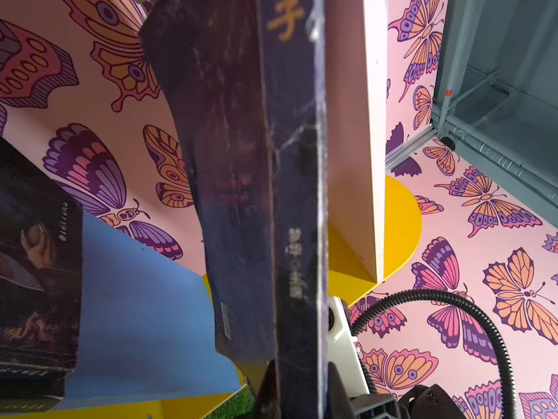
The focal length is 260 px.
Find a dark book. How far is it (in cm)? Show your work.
Pixel: (11, 218)
Edges: (12, 146), (12, 379)
Span in the image = 379 - 146 = 233 px
Actual span: about 15.2 cm
Depth = focal length * actual span / span in the image = 260 * 15.2 / 233 = 17.0 cm
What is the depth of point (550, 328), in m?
0.612
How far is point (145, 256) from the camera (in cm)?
35.6
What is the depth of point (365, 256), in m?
0.371
